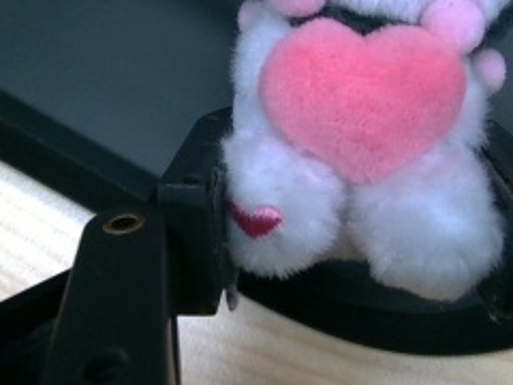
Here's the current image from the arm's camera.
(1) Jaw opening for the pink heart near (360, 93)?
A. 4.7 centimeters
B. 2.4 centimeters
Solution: B
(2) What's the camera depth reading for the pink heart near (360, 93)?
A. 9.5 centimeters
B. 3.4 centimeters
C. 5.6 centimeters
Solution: C
